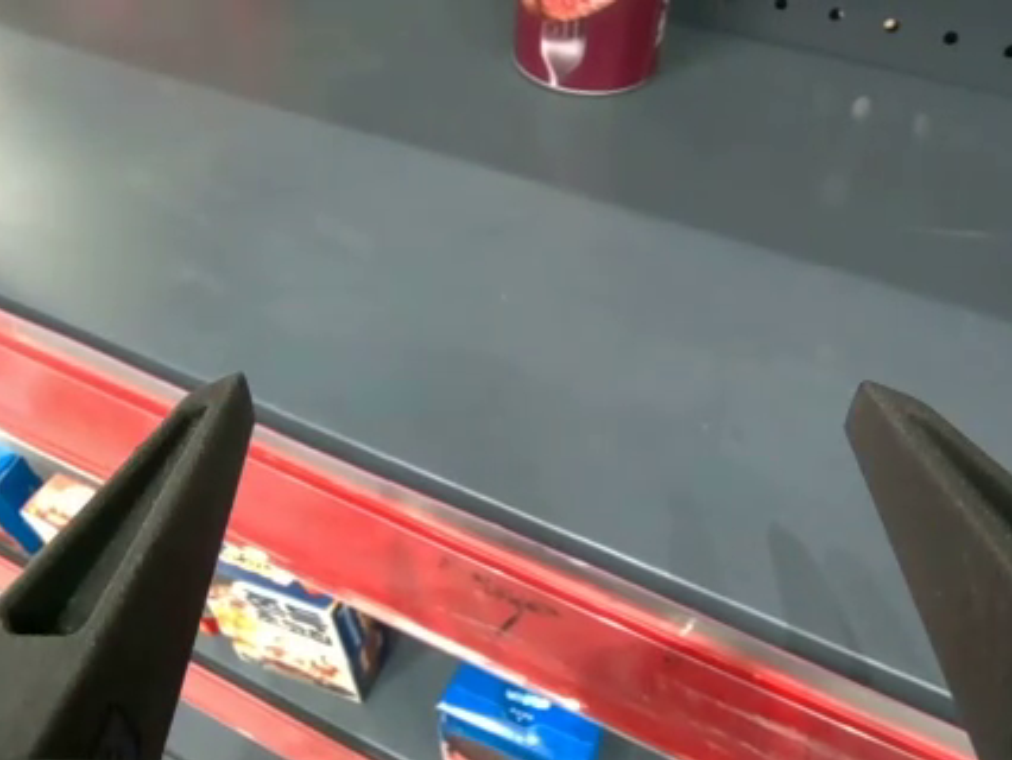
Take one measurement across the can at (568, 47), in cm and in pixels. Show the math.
Real span ≈ 6.3 cm
Opposite edges: (516, 47), (659, 47)
Span in the image = 659 - 516 = 143 px
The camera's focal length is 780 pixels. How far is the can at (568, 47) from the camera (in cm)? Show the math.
Distance = focal length · real span / span in the image = 780 · 6.3 / 143 = 34.4 cm
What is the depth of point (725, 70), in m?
0.35
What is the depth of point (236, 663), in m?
0.58
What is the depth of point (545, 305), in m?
0.26
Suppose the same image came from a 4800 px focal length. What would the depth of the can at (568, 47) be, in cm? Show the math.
Distance = focal length · real span / span in the image = 4800 · 6.3 / 143 = 211.5 cm
